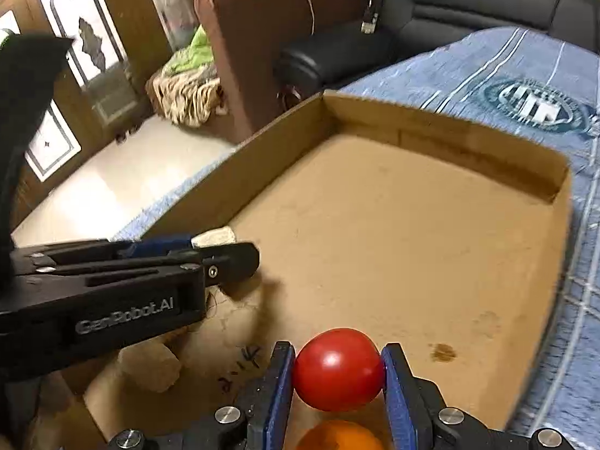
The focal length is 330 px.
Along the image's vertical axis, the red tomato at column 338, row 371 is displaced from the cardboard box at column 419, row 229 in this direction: down.
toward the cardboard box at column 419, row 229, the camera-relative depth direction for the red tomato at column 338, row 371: farther
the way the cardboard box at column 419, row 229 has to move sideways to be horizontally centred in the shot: left.
